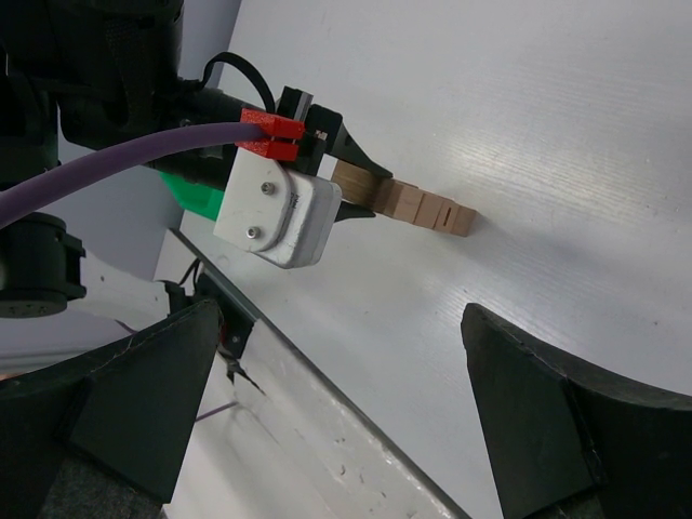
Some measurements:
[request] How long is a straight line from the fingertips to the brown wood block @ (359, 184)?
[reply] About 20 cm.
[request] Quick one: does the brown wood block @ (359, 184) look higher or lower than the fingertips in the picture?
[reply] Higher.
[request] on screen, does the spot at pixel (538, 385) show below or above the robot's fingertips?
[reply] Below.
